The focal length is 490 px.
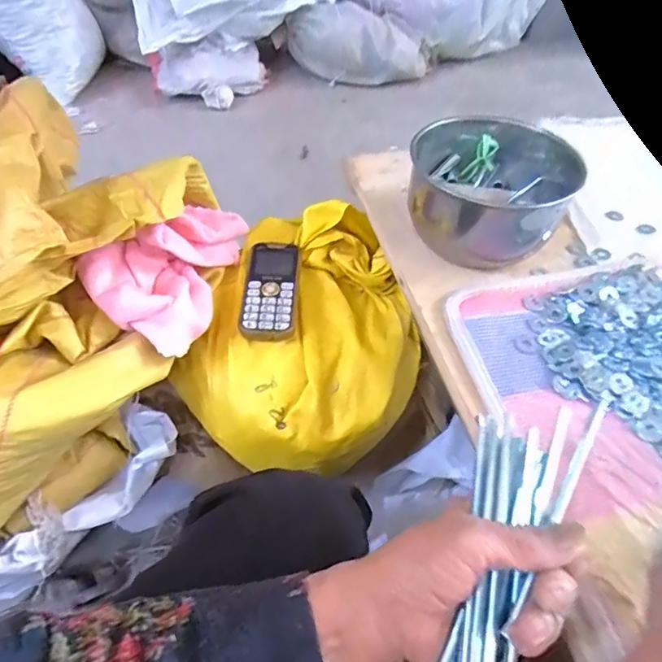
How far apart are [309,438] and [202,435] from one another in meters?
0.15

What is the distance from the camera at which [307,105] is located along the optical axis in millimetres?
1665

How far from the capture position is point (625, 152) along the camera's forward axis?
66.9 centimetres

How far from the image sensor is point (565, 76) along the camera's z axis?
1.95 metres

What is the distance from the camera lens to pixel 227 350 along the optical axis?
51.5 centimetres

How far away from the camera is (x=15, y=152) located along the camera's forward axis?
442 millimetres

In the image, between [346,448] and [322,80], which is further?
[322,80]

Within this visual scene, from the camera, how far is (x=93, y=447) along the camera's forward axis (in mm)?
547

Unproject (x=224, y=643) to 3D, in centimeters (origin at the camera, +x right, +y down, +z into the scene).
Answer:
(-5.7, 16.8, 26.5)

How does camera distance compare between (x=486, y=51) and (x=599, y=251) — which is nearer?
(x=599, y=251)

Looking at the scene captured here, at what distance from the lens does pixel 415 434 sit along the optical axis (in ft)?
2.00

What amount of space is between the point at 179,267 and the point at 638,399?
461mm

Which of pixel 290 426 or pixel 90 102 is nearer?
pixel 290 426

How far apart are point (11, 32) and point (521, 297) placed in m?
1.93

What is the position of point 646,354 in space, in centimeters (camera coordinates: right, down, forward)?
(26.5, 1.9, 41.4)

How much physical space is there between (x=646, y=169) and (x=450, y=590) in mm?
629

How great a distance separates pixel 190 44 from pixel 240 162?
0.75 meters

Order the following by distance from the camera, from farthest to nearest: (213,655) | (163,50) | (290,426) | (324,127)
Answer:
(163,50)
(324,127)
(290,426)
(213,655)

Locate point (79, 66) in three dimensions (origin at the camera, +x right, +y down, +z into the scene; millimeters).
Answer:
(-958, -1008, 1879)

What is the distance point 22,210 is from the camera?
40.2 centimetres

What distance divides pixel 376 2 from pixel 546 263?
7.411 feet

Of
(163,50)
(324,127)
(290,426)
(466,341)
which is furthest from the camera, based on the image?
(163,50)

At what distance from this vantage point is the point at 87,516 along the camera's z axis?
0.54 m
